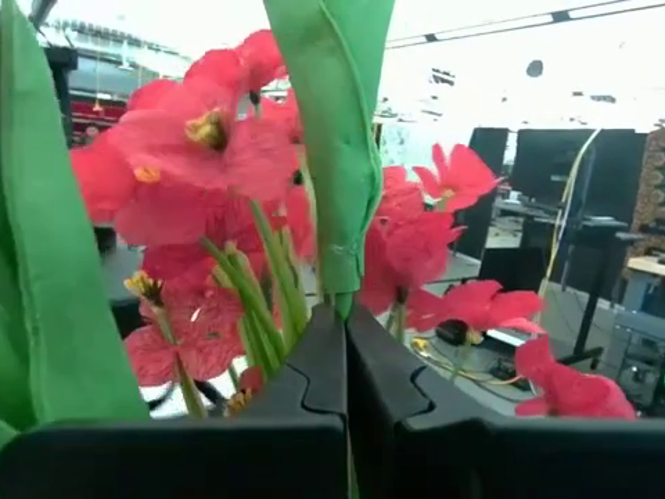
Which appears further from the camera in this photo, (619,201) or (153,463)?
(619,201)

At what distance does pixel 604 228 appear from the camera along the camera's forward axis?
255.3cm

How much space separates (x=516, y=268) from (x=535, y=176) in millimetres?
583

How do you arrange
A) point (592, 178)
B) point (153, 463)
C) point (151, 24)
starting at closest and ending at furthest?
point (153, 463), point (592, 178), point (151, 24)

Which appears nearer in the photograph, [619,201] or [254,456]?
[254,456]

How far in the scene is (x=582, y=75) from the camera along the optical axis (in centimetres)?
367.6

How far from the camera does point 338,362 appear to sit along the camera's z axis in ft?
0.246

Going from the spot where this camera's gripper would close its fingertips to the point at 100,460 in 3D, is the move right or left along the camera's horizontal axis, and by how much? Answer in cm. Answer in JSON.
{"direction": "left", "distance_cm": 2.0}

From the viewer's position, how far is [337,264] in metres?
0.108

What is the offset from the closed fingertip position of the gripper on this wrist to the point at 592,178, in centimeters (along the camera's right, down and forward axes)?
(143.6, -41.6, 247.3)

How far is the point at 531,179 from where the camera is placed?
9.383ft

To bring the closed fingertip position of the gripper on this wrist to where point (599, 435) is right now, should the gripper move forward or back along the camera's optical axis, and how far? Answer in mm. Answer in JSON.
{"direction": "back", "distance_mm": 74}

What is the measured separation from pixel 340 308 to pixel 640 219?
321.4cm

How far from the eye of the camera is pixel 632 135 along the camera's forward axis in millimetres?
2623

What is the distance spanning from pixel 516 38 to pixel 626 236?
2322 mm

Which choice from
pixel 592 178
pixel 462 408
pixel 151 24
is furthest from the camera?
pixel 151 24

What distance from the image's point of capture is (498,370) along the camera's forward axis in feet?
8.698

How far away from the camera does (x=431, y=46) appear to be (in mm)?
4620

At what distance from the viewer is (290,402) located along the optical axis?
0.061 metres

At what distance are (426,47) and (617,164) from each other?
2664 mm

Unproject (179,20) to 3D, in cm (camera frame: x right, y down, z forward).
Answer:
(-154.5, -230.8, 436.7)

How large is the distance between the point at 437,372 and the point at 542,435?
3.7cm

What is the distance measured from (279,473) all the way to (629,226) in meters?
3.115

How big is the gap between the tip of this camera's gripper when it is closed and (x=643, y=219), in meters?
3.215

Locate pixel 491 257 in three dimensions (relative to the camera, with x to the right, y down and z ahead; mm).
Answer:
(1009, 49, 2943)

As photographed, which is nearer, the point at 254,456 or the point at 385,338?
the point at 254,456

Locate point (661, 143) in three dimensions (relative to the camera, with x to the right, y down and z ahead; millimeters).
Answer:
(1983, -642, 2833)
